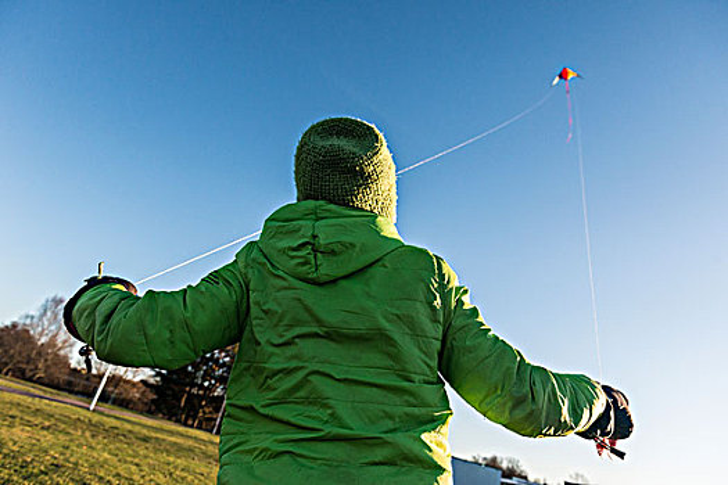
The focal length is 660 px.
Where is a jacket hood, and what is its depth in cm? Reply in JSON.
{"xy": [326, 240], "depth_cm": 125.1}
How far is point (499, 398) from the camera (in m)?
1.248
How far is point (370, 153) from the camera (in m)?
1.442
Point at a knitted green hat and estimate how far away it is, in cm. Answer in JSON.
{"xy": [347, 166], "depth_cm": 141.0}
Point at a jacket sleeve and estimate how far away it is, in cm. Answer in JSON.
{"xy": [509, 376], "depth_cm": 124.8}
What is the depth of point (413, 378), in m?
1.182
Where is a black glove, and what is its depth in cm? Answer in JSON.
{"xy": [86, 288], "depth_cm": 135.8}
